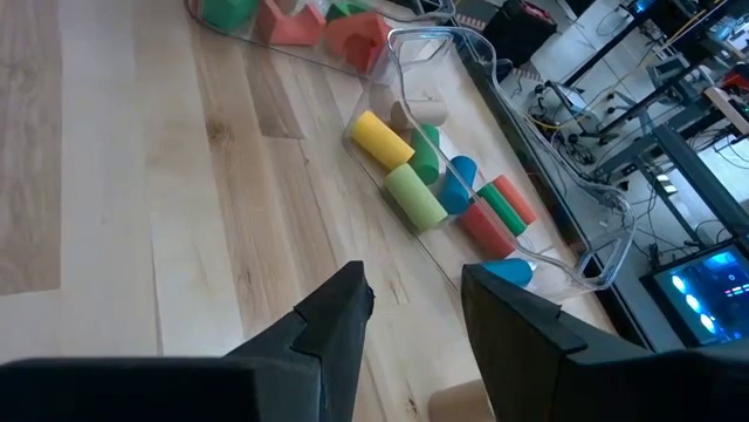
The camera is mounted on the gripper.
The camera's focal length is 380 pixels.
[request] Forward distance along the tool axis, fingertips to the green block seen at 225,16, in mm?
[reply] About 304 millimetres
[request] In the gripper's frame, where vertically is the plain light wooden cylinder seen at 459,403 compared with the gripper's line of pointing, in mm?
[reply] Down: 148 millimetres
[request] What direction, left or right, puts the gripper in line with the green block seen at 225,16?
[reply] Left
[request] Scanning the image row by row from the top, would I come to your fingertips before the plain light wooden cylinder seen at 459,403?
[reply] Yes
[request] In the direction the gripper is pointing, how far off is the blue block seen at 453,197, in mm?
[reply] About 255 millimetres
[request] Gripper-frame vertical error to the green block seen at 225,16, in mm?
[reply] Up: 103 millimetres
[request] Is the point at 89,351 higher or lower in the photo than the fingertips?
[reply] Lower
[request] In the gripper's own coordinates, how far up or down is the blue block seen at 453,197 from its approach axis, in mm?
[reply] Down: 61 millimetres
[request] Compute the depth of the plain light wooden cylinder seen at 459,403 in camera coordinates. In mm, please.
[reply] About 247 millimetres
